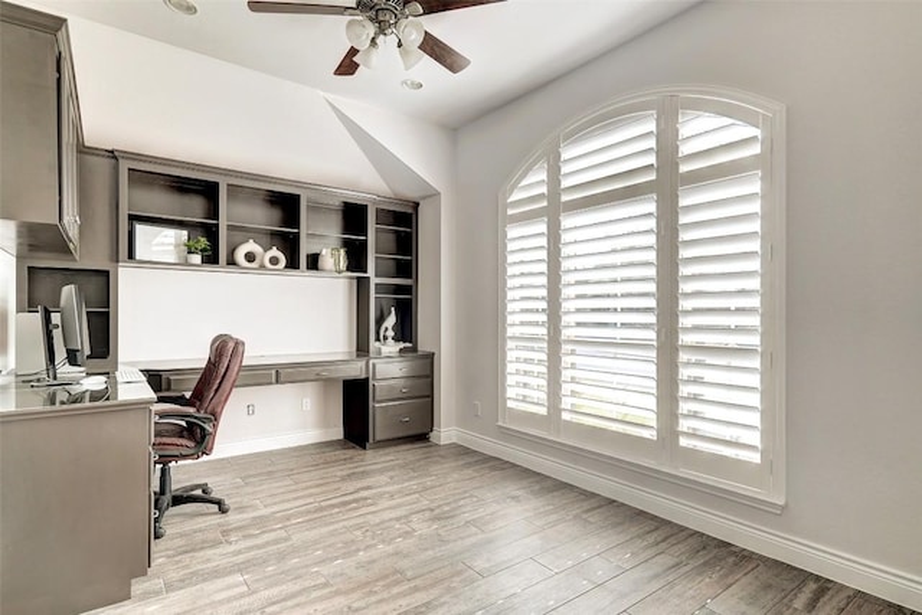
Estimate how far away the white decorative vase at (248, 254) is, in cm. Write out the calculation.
Edge pixels: (232, 253), (264, 253)
Physical span ≈ 27.3 cm
Span in the image = 264 - 232 = 32 px
Focal length ≈ 480 px
Distance = focal length × physical span / span in the image = 480 × 27.3 / 32 = 409.5 cm
